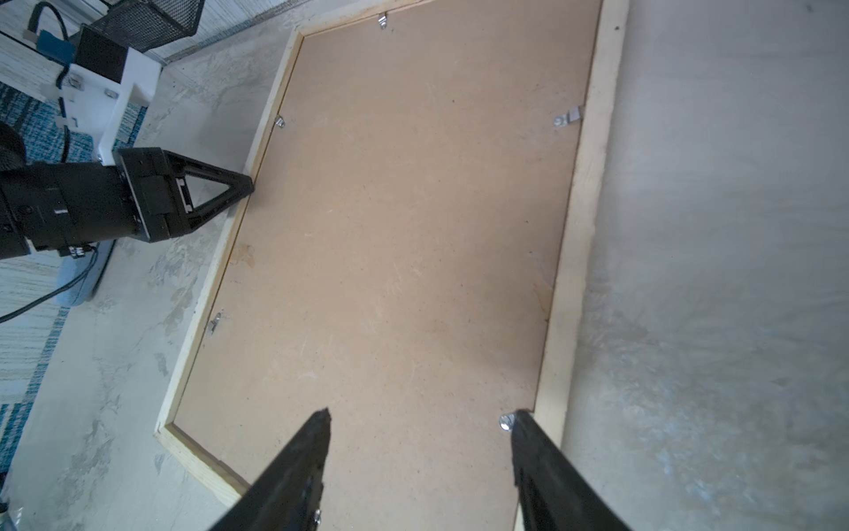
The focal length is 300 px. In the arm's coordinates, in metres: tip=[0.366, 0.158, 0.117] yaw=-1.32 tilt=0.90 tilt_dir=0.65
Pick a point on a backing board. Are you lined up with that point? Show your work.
Backing board: pixel (391, 229)
Going straight down, the gripper lands at: (490, 404)
Gap right in the picture: about -0.069 m
Gap up in the picture: about 0.120 m
Picture right, in the arm's axes = (cos(yaw), sin(yaw)) = (cos(-1.32), sin(-1.32)) = (0.248, -0.969)
Picture up, in the arm's axes = (-sin(yaw), cos(yaw)) = (0.969, 0.248)
Move = gap right * picture right + gap up * picture up = -0.069 * (0.248, -0.969) + 0.120 * (0.969, 0.248) = (0.099, 0.097) m
Target = tip + move = (0.366, 0.158) + (0.099, 0.097) = (0.465, 0.255) m
Distance to move = sqrt(0.099^2 + 0.097^2) = 0.139 m
Lined up (within 0.02 m)? 0.139 >= 0.02, so no
